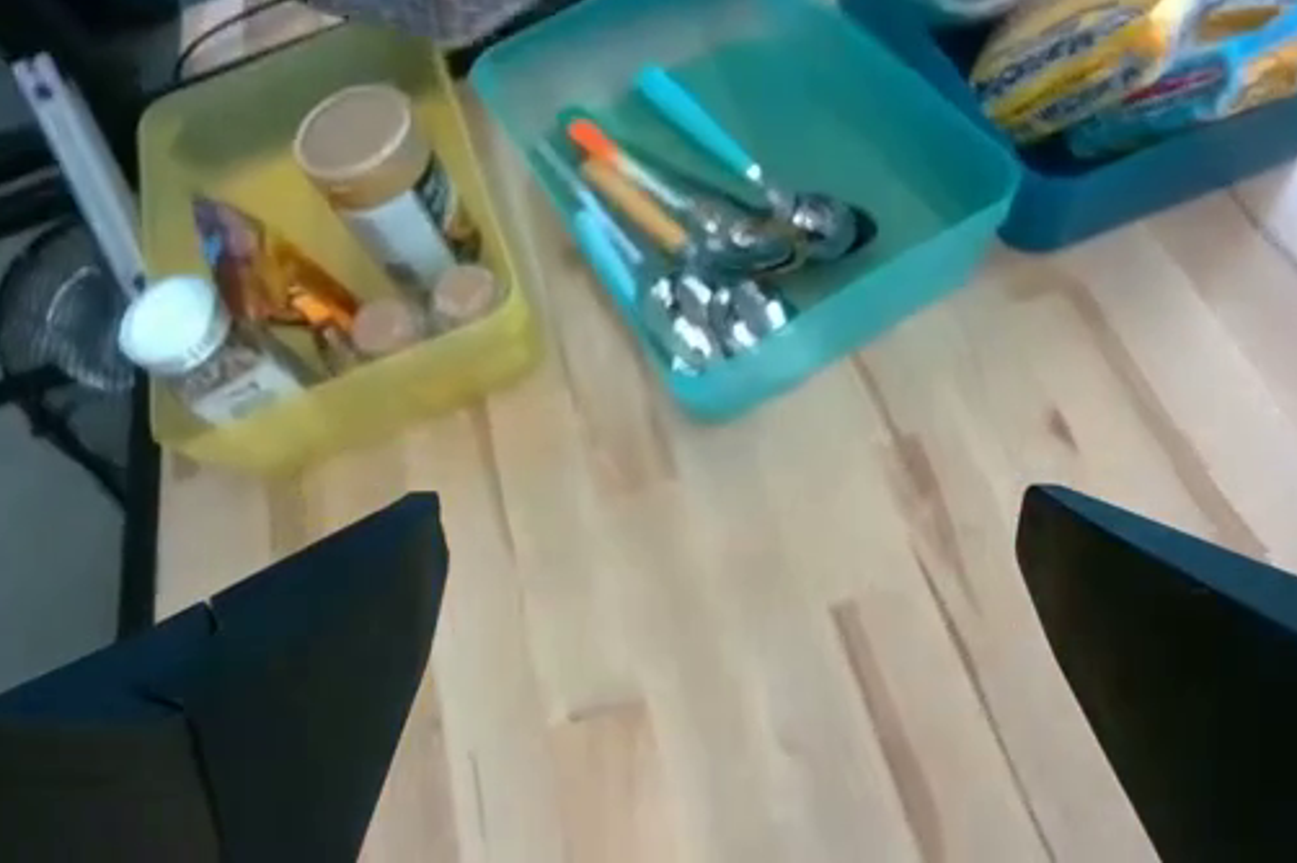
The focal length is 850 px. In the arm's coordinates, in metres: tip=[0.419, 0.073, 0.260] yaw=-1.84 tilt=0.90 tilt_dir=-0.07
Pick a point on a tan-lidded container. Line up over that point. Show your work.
Tan-lidded container: at (365, 156)
Spot straight below the gripper: (857, 765)
Gap right in the picture ≈ -0.188 m
Gap up in the picture ≈ 0.247 m
Picture right, in the arm's axes = (cos(yaw), sin(yaw)) = (cos(-1.84), sin(-1.84)) = (-0.266, -0.964)
Picture up, in the arm's axes = (-sin(yaw), cos(yaw)) = (0.964, -0.266)
Move = gap right × picture right + gap up × picture up = -0.188 × (-0.266, -0.964) + 0.247 × (0.964, -0.266) = (0.288, 0.116) m
Goal = tip + move = (0.419, 0.073) + (0.288, 0.116) = (0.707, 0.189) m
Length of the move = √(0.288² + 0.116²) = 0.310 m
Already lined up (within 0.02 m)? 0.310 ≥ 0.02, so no
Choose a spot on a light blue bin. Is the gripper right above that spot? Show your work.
Light blue bin: at (848, 127)
Spot straight below the gripper: (857, 765)
Gap right in the picture ≈ 0.031 m
Gap up in the picture ≈ 0.333 m
Picture right, in the arm's axes = (cos(yaw), sin(yaw)) = (cos(-1.84), sin(-1.84)) = (-0.266, -0.964)
Picture up, in the arm's axes = (-sin(yaw), cos(yaw)) = (0.964, -0.266)
Move = gap right × picture right + gap up × picture up = 0.031 × (-0.266, -0.964) + 0.333 × (0.964, -0.266) = (0.313, -0.118) m
Goal = tip + move = (0.419, 0.073) + (0.313, -0.118) = (0.732, -0.045) m
Length of the move = √(0.313² + (-0.118)²) = 0.335 m
Lined up (within 0.02 m)? 0.335 ≥ 0.02, so no
